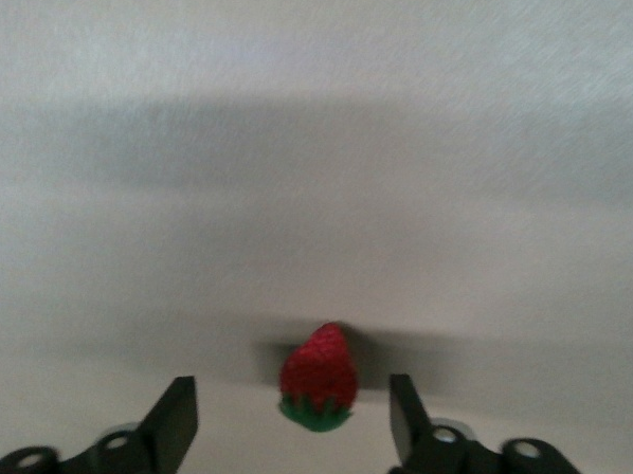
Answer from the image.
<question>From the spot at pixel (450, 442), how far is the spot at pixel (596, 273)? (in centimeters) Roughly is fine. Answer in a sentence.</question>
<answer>The real-world distance between the spot at pixel (450, 442) and the spot at pixel (596, 273) is approximately 8 cm.</answer>
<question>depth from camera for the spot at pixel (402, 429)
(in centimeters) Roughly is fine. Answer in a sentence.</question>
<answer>Seen from the camera, the spot at pixel (402, 429) lies at a depth of 13 cm.</answer>
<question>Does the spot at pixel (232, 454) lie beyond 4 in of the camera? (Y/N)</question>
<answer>Y</answer>
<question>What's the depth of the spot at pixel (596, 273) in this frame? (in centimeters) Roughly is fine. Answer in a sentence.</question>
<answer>The depth of the spot at pixel (596, 273) is 14 cm.</answer>
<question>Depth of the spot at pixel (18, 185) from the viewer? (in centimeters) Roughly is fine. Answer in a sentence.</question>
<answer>The distance between the lens and the spot at pixel (18, 185) is 17 cm.</answer>
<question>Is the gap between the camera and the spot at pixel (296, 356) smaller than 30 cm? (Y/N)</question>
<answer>Y</answer>
